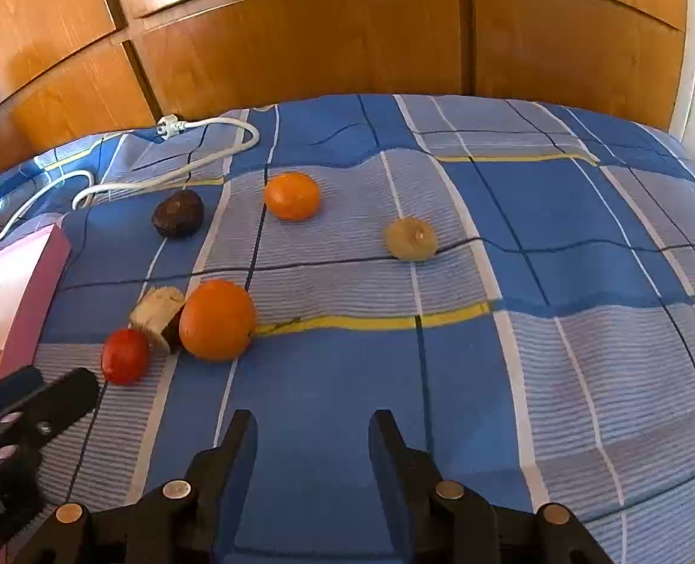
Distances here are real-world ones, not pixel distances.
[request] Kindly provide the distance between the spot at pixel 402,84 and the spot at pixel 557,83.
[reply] 21.1 cm
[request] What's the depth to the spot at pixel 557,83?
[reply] 37.3 cm
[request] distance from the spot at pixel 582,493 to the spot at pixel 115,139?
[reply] 52.9 cm
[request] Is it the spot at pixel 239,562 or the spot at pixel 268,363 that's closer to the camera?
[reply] the spot at pixel 239,562
